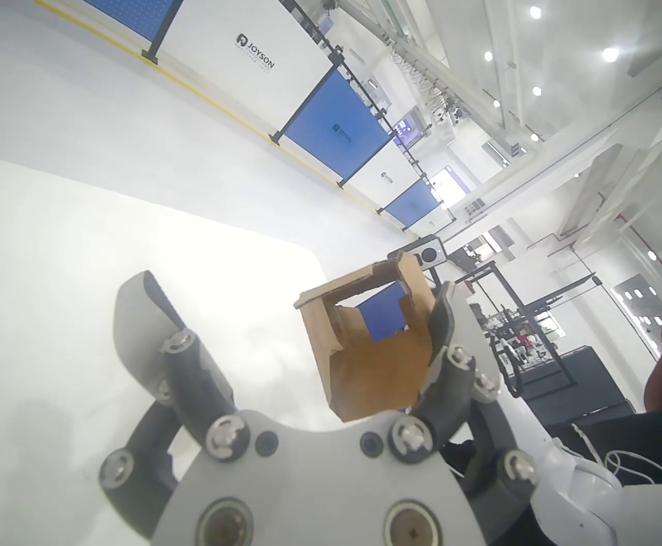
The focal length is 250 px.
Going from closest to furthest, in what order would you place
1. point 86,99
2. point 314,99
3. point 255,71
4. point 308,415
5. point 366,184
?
point 308,415, point 86,99, point 255,71, point 314,99, point 366,184

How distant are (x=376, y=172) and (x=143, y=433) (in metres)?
4.511

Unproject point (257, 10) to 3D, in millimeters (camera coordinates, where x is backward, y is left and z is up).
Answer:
(-2061, 573, 2365)

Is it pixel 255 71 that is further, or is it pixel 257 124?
pixel 257 124

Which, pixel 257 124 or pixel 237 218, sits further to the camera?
pixel 257 124

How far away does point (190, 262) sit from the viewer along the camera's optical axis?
0.436m

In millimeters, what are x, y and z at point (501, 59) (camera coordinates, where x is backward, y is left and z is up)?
(-4012, -3192, 3773)

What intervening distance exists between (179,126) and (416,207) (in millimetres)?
4509

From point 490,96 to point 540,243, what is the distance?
364.7cm

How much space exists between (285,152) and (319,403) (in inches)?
133.64

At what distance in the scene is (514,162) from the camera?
4.869 metres

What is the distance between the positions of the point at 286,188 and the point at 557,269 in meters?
6.783

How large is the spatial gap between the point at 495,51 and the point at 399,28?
228.7 centimetres

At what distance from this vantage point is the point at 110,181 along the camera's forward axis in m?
1.223

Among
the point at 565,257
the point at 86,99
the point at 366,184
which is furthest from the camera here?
the point at 565,257

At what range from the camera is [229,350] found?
39.7cm

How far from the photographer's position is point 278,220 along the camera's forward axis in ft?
7.275

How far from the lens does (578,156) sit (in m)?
3.966

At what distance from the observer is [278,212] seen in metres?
2.297

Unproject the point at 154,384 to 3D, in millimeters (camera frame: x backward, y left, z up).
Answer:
(-77, 54, -36)

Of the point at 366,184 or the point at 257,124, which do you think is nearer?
the point at 257,124

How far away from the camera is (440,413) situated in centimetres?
6.6

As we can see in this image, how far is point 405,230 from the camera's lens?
5.814 m
